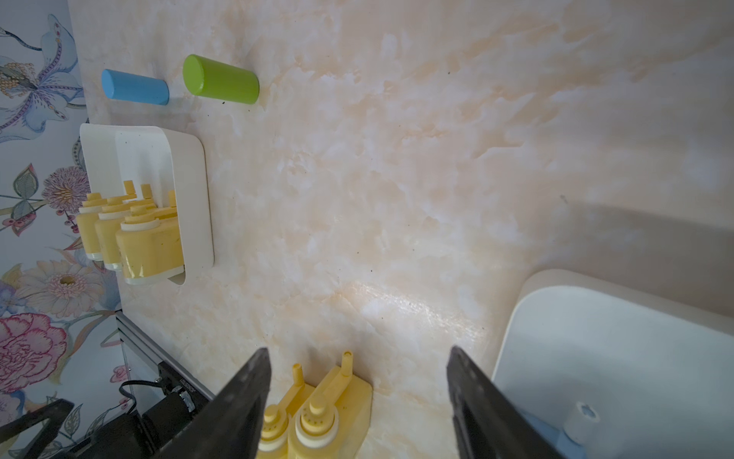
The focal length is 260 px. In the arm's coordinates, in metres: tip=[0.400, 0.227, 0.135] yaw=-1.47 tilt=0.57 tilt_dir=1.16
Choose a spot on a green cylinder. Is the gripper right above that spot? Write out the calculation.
Green cylinder: at (215, 80)
Spot straight below the gripper: (436, 262)
Error right in the image ≈ -0.182 m
Error up in the image ≈ 0.134 m
Image right, in the arm's axes = (cos(yaw), sin(yaw)) = (cos(-1.47), sin(-1.47)) = (0.101, -0.995)
Image up, in the arm's axes = (-sin(yaw), cos(yaw)) = (0.995, 0.101)
Move = error right · image right + error up · image up = -0.182 · (0.101, -0.995) + 0.134 · (0.995, 0.101) = (0.115, 0.195) m
Target = tip + move = (0.400, 0.227) + (0.115, 0.195) = (0.515, 0.422) m
Distance to move = √(0.115² + 0.195²) = 0.226 m
Lined up (within 0.02 m)? 0.226 ≥ 0.02, so no
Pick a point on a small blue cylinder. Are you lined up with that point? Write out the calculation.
Small blue cylinder: at (126, 87)
Spot straight below the gripper: (436, 262)
Error right in the image ≈ -0.351 m
Error up in the image ≈ 0.149 m
Image right, in the arm's axes = (cos(yaw), sin(yaw)) = (cos(-1.47), sin(-1.47)) = (0.101, -0.995)
Image up, in the arm's axes = (-sin(yaw), cos(yaw)) = (0.995, 0.101)
Move = error right · image right + error up · image up = -0.351 · (0.101, -0.995) + 0.149 · (0.995, 0.101) = (0.113, 0.364) m
Target = tip + move = (0.400, 0.227) + (0.113, 0.364) = (0.513, 0.591) m
Distance to move = √(0.113² + 0.364²) = 0.381 m
Lined up (within 0.02 m)? 0.381 ≥ 0.02, so no
